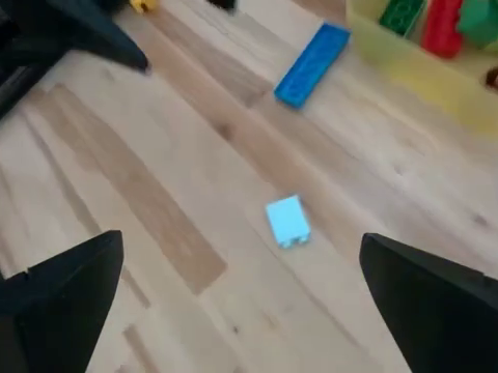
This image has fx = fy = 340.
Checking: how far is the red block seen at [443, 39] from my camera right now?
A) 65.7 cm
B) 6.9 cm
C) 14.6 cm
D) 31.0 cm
D
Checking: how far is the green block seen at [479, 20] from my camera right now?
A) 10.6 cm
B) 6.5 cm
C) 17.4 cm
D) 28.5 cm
D
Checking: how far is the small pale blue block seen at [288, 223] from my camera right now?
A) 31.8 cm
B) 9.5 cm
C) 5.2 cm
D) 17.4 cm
A
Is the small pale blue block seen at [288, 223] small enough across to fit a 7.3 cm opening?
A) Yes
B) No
A
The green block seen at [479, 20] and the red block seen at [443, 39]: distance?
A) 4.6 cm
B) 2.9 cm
B
